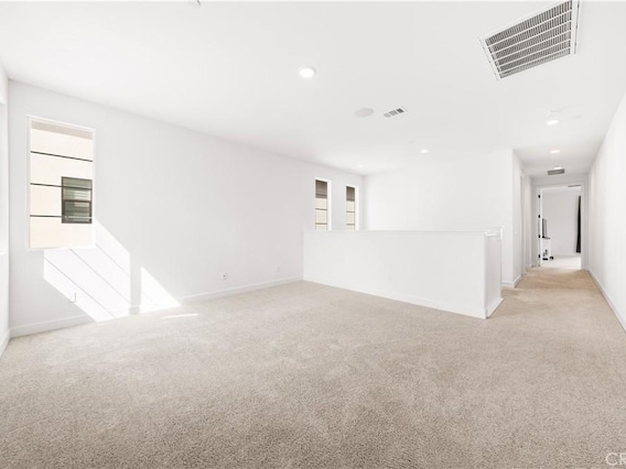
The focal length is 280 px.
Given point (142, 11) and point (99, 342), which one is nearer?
point (142, 11)

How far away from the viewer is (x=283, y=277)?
18.9ft

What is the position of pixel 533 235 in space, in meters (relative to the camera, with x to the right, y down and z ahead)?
(6.57, 0.02, 8.30)

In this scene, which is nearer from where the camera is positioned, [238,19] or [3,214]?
[238,19]

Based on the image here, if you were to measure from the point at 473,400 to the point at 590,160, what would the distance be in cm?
712

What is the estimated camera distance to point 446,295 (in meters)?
3.84

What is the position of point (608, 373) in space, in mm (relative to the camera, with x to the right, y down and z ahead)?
(2249, 1061, 2117)

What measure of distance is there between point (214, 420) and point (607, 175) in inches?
232

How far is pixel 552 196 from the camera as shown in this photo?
1220 centimetres

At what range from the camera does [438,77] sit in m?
2.83

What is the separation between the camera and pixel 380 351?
2534 mm

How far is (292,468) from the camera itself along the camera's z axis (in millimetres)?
1300

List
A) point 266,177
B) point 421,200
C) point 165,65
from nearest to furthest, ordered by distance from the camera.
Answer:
point 165,65 → point 266,177 → point 421,200

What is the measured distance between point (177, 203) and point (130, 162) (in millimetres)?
782

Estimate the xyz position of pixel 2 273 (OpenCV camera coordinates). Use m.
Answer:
(-2.95, 0.37, 2.69)

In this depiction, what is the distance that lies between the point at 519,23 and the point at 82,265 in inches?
192

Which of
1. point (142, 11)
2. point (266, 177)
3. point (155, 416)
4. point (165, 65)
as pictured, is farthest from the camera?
point (266, 177)

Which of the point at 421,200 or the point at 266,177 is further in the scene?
the point at 421,200

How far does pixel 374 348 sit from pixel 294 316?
1.27 metres

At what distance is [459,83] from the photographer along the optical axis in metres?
2.93

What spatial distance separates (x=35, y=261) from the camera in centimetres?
310

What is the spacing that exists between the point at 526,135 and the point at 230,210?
16.5 feet

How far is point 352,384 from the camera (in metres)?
2.00
